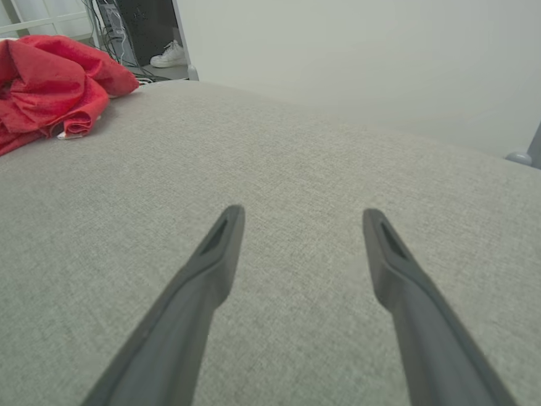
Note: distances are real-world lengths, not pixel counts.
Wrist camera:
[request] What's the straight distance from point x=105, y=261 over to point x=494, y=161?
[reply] 32.1 cm
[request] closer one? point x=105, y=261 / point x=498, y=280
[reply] point x=498, y=280
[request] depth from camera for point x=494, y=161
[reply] 25.6 cm
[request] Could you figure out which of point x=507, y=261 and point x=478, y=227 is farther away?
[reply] point x=478, y=227
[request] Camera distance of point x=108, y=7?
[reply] 183.3 cm
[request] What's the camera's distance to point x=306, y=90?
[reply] 74.4 cm
